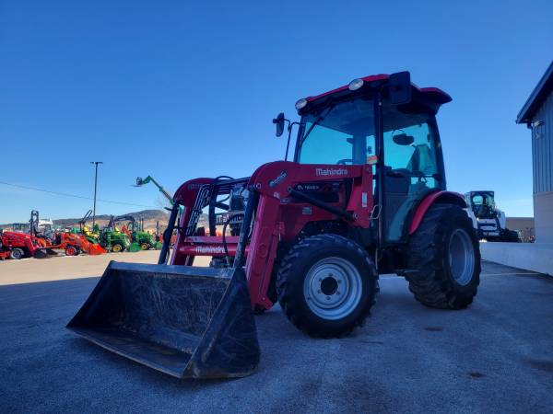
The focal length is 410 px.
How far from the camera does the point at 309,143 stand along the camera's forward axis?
5.48 m

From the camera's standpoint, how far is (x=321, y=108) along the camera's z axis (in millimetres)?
5312

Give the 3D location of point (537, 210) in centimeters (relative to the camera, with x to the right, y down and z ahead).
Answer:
(957, 12, 1504)

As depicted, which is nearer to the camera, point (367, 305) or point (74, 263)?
point (367, 305)

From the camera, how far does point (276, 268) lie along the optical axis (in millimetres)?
4391

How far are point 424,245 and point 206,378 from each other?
3.16 m

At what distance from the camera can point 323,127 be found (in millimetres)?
5371

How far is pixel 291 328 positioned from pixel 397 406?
1993mm

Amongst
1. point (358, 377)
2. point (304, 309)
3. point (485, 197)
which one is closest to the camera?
point (358, 377)

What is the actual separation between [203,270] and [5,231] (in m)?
24.8

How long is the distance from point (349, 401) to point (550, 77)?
1468 cm

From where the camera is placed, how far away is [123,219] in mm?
29984

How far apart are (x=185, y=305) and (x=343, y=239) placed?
62.6 inches

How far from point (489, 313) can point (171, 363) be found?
4014mm

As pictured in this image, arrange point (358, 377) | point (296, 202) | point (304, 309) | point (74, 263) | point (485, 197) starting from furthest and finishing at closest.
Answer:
point (485, 197)
point (74, 263)
point (296, 202)
point (304, 309)
point (358, 377)

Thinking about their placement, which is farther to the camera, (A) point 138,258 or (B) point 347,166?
(A) point 138,258

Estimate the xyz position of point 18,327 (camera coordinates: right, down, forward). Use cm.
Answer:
(-299, 141, 477)

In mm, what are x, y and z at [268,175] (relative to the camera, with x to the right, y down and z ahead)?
(-74, -299, 3863)

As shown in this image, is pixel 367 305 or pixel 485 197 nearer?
pixel 367 305

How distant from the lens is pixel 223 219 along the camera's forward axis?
16.3 ft

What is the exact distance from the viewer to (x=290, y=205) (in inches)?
170

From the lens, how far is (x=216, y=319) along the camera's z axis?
2.78 metres

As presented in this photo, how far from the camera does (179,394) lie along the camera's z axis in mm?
2629
